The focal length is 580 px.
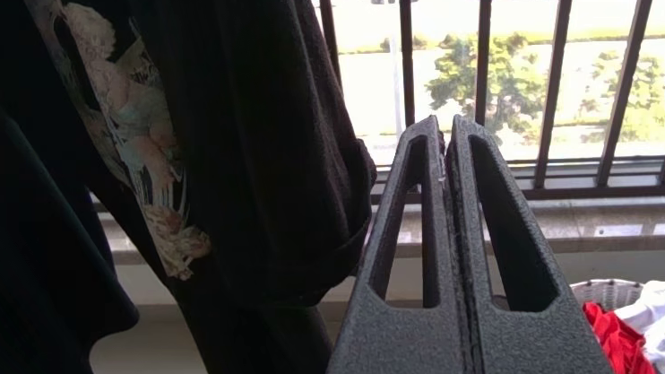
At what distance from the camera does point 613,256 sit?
1123 millimetres

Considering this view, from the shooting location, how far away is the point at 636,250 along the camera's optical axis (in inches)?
43.39

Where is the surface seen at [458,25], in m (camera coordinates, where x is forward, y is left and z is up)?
(0.937, -0.206, 0.268)

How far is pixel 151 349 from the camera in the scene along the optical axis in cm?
138.0

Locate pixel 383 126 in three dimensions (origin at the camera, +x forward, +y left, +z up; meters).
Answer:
(1.116, -0.096, 0.119)

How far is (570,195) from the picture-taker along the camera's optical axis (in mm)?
1131

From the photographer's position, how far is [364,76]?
3.388ft

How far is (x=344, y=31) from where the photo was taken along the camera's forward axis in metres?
0.966

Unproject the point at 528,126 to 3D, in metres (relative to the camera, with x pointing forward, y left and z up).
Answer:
(1.086, -0.374, 0.118)

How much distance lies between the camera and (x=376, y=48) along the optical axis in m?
0.985

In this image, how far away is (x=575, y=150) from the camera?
1.120 metres

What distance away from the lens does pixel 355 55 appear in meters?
1.001
